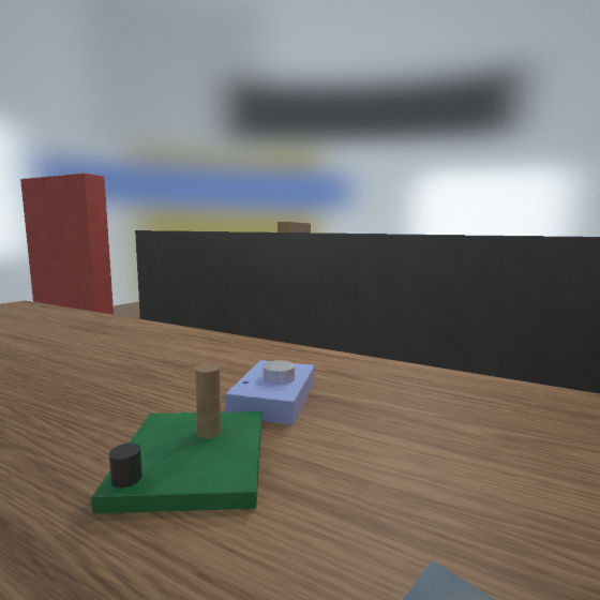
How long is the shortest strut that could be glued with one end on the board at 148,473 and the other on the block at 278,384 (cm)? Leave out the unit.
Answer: 0.4
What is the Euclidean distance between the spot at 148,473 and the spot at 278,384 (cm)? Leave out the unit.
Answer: 14.4
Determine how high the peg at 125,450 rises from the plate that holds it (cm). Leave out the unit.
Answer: 1.9
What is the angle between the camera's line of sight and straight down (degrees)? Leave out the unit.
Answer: 80
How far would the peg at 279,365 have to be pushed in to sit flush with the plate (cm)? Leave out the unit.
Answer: 1.4
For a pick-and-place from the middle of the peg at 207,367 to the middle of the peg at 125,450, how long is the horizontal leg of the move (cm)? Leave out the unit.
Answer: 6.8
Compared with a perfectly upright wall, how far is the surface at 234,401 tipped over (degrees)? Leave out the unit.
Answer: 1
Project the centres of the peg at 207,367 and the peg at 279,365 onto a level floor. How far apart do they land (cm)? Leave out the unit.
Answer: 10.0
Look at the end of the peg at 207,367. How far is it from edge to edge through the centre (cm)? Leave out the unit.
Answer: 1.8
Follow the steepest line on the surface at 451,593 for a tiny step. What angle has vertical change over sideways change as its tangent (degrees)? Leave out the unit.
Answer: 0
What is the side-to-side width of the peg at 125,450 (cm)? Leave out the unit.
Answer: 1.8
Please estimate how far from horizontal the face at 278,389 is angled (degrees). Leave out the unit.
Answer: 2
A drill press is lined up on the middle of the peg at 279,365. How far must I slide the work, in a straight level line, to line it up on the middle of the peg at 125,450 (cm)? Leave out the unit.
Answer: 16.8
